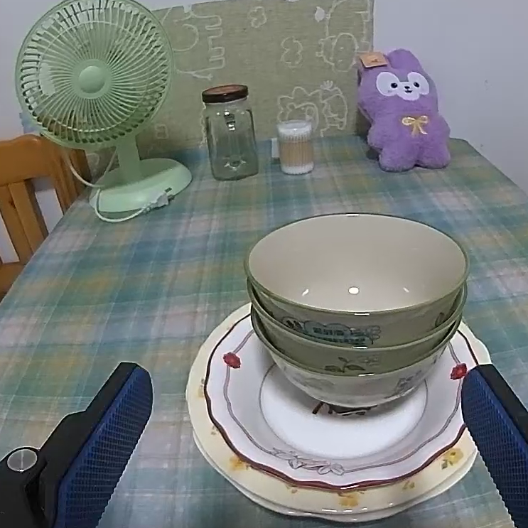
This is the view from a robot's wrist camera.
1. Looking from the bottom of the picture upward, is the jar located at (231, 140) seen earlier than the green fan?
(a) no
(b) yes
b
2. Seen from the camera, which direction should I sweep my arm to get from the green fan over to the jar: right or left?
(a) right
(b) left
a
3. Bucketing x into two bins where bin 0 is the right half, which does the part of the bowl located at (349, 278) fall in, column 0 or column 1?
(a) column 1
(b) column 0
b
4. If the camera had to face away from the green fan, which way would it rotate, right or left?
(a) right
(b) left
a
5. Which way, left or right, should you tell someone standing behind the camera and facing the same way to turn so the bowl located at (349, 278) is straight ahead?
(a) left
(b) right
b
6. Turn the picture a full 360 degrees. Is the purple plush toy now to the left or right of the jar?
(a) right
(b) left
a
